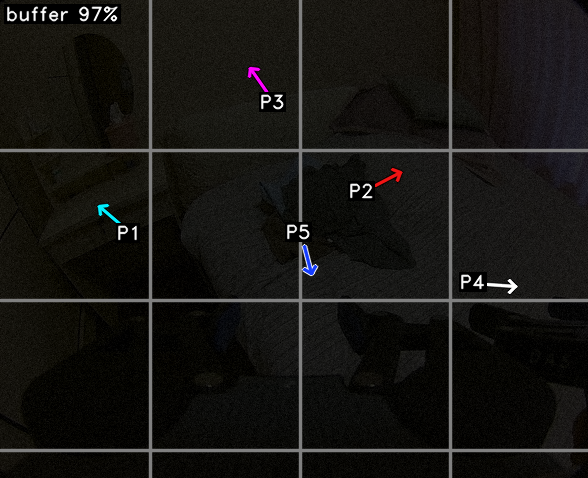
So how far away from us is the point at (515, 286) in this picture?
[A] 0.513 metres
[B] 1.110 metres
[A]
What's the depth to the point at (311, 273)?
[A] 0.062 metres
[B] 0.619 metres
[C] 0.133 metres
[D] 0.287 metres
[B]
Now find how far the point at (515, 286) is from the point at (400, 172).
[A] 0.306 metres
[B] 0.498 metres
[B]
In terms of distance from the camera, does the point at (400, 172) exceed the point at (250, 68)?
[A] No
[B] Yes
[A]
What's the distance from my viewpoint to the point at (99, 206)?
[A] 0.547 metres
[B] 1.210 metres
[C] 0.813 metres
[C]
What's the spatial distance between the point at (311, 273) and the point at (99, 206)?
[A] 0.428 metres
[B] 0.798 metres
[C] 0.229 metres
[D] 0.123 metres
[B]
